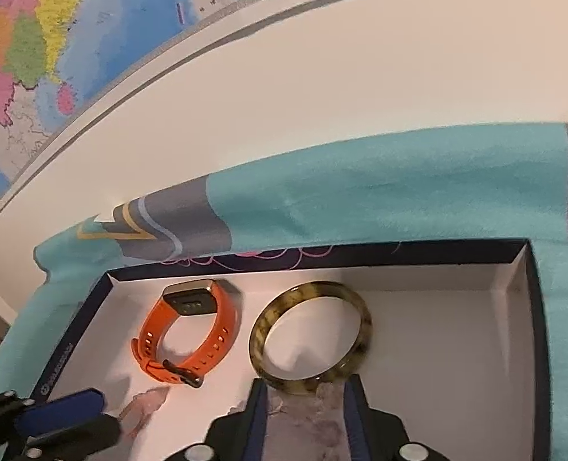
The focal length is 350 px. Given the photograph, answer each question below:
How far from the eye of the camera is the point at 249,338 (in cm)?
17.0

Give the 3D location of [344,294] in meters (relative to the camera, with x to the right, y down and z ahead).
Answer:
(0.030, 0.031, 0.171)

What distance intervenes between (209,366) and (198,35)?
210 mm

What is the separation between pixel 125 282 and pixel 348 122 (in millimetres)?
211

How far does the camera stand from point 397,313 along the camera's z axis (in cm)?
15.4

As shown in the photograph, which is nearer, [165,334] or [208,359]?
[208,359]

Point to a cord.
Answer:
(145, 407)

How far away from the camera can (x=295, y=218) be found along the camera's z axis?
0.255 metres

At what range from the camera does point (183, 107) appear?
0.254 m

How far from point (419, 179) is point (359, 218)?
0.050 metres

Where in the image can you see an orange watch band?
(190, 333)

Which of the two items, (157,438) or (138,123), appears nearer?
(157,438)

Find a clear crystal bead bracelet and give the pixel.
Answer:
[302, 438]

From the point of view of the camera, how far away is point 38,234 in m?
0.496

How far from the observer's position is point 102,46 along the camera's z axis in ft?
0.753

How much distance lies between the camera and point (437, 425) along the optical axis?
0.107 m

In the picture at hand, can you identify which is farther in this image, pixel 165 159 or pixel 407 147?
pixel 165 159

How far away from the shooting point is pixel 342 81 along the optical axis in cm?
20.2

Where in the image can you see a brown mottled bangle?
(311, 337)

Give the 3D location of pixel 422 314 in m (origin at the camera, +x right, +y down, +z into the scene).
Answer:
(0.063, 0.037, 0.148)

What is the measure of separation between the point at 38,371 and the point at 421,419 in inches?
13.95
